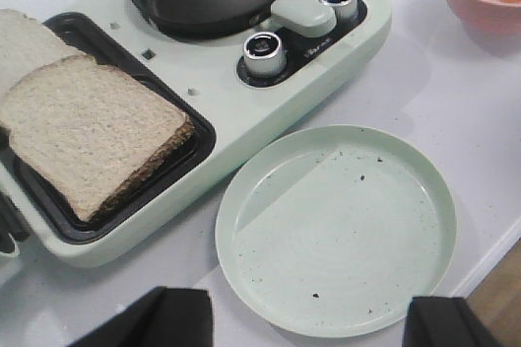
1. For this image, determine the depth of the green plate. Reply in plain English.
Estimated at 15.1 in.
2. Looking at the picture, what's the actual width of the green plate? Reply in plain English.
7.2 in
3. Straight-line distance, the pink bowl at (502, 17) to the green plate at (336, 227)? Reply in plain English.
Roughly 9.4 in.
